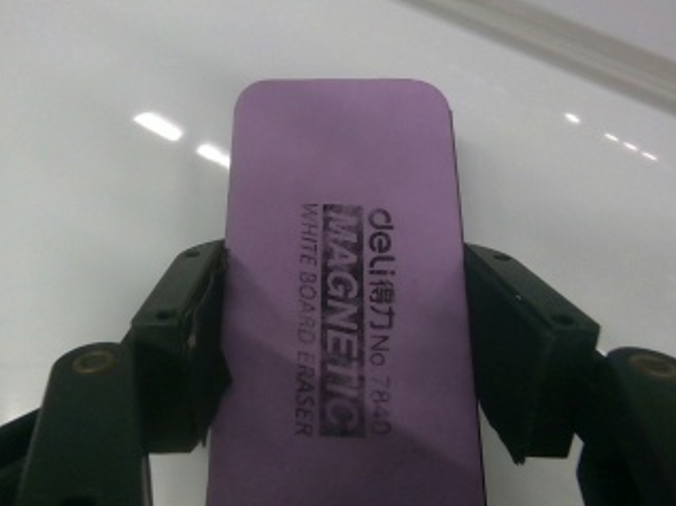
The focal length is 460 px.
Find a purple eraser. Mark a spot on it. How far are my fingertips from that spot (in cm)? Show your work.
Where the fingertips would meet: pixel (331, 281), depth ≈ 11.2 cm
Purple eraser: pixel (347, 432), depth ≈ 7.8 cm
Ahead = object depth − fingertip depth = 7.8 − 11.2 = -3.4 cm
Right of the fingertips ≈ 0.0 cm
Down from the fingertips ≈ 2.3 cm
Straight-line distance = √(ahead² + right² + down²) = √((-3.4)² + 0.0² + 2.3²) = 4.1 cm
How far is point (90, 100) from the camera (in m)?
0.141
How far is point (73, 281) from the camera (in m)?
0.124
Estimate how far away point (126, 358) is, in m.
0.064
